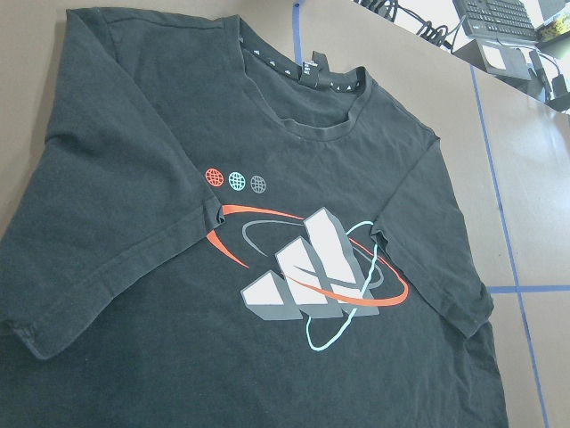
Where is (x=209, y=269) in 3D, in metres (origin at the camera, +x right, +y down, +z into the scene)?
(-0.064, 0.045, 0.350)

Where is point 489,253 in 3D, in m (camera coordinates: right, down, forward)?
(0.304, 0.056, 0.618)

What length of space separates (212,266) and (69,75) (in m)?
0.184

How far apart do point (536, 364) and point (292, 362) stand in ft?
1.471

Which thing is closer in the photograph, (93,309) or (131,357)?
(93,309)

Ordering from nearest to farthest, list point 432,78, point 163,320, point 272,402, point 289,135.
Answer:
point 163,320 → point 272,402 → point 289,135 → point 432,78

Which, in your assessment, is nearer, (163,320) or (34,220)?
(34,220)

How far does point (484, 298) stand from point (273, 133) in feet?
1.089

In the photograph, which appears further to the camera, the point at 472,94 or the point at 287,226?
the point at 472,94

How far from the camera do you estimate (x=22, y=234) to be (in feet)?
0.860

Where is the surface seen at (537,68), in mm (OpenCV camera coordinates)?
(660, -388, 1080)

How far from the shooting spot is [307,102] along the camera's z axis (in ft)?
1.530

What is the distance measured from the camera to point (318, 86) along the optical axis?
48.1 centimetres

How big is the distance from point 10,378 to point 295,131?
0.323 m

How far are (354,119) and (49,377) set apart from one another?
1.328ft

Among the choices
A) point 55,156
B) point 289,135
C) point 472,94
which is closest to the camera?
point 55,156

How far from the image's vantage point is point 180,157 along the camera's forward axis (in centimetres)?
35.6

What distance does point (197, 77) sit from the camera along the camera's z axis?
389 millimetres

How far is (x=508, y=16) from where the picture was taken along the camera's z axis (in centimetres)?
115.3

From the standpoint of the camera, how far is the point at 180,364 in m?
0.314

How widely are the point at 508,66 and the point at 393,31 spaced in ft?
1.609

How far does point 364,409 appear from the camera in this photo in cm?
40.3

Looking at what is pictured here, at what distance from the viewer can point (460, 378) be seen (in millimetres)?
498
